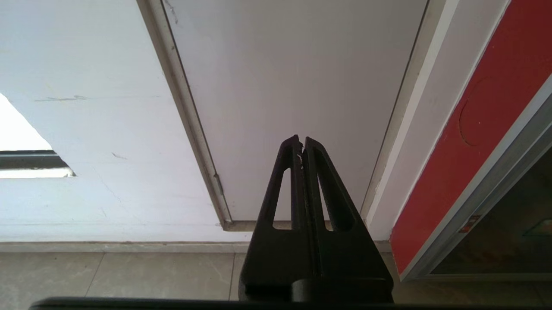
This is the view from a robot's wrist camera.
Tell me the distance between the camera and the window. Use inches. 35.5 inches
